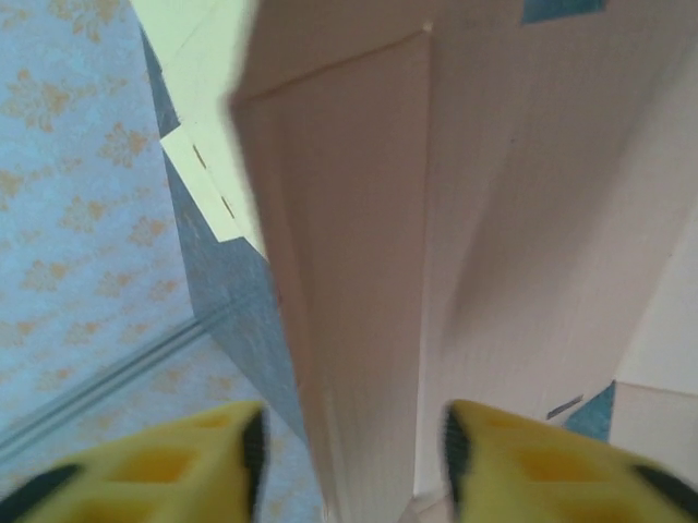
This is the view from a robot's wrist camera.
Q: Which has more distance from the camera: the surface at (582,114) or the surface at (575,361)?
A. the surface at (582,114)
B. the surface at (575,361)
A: B
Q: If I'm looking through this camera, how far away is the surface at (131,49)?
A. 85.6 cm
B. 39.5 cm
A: B
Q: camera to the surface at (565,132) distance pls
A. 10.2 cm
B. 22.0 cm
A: A
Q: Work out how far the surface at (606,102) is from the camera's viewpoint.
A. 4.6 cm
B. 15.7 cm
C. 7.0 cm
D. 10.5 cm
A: D
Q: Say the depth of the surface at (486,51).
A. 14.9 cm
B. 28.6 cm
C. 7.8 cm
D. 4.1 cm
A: C
